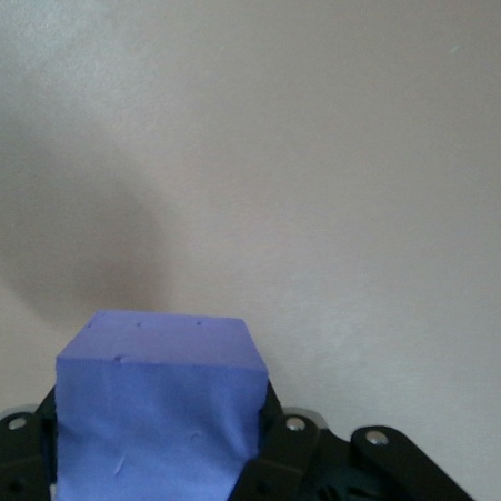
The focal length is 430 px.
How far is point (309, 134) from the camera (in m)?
0.244
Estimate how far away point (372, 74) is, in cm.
24.2
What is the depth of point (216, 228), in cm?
24.7
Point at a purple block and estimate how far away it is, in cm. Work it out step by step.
Position in the image: (161, 392)
Opposite edges: (57, 406), (261, 406)
Size in the image = 261 − 57 = 204 px
Actual size ≈ 5.8 cm
Depth = focal length × actual size ÷ size in the image = 430 × 5.8 ÷ 204 = 12.2 cm
